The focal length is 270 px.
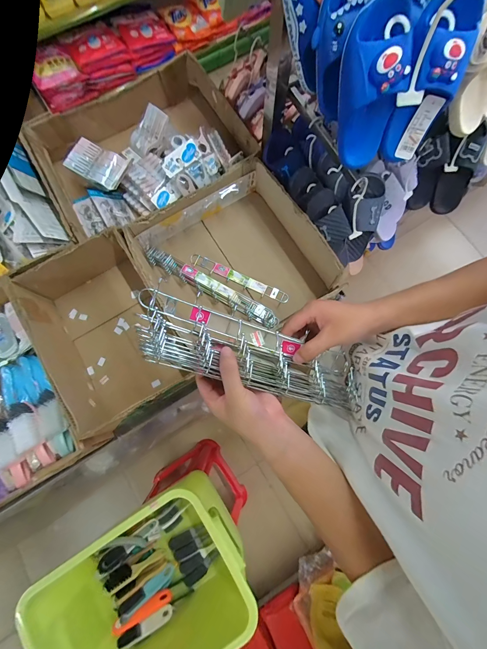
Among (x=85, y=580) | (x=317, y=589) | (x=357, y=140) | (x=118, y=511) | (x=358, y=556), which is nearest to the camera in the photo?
(x=358, y=556)

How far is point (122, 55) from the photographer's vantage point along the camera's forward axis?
164.4cm

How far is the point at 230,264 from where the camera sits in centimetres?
81.4

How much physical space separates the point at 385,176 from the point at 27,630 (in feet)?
4.81

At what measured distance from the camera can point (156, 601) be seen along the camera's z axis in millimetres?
819

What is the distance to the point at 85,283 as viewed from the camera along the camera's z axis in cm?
81.1

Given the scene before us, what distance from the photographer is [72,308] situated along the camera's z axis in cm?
79.4

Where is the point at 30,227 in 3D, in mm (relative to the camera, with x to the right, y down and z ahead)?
(-607, -278, 757)

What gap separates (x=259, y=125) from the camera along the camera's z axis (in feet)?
2.62

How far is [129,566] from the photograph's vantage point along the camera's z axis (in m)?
0.83

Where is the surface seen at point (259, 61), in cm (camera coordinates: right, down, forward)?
(5.1, -84.1, 85.1)

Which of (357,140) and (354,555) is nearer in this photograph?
(354,555)

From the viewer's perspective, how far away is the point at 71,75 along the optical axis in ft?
5.29

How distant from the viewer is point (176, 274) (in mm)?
809

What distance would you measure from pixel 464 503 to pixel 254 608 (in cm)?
71.1

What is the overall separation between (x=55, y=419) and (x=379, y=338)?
0.72 meters

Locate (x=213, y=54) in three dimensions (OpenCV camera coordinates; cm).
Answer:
(-20.6, -186.0, 182.5)

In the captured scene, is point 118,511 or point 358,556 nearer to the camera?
point 358,556

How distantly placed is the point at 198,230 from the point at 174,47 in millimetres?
1846

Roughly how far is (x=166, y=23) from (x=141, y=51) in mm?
334

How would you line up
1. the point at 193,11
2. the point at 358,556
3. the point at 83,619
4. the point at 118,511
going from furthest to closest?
the point at 193,11 > the point at 118,511 > the point at 83,619 > the point at 358,556

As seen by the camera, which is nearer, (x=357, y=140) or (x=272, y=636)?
(x=357, y=140)

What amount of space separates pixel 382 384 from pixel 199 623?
1.02 m
